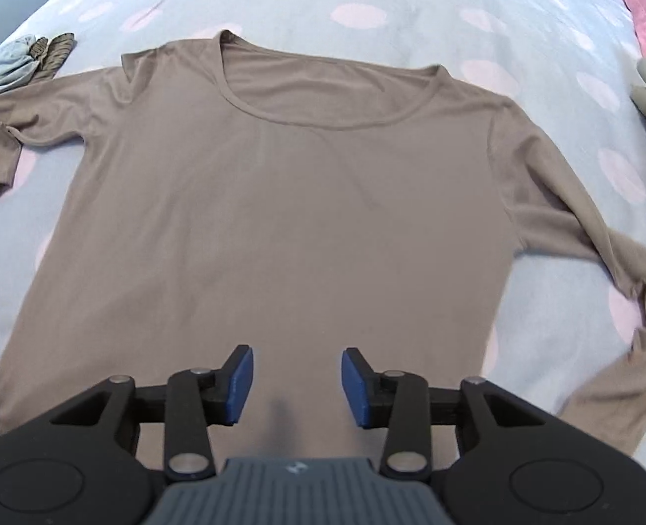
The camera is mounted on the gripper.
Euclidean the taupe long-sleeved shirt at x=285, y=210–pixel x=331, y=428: 15.8 centimetres
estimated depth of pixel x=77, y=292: 25.5 centimetres
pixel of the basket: no basket visible
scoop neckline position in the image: x=330, y=97
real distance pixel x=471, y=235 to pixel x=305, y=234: 12.4 centimetres
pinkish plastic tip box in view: false
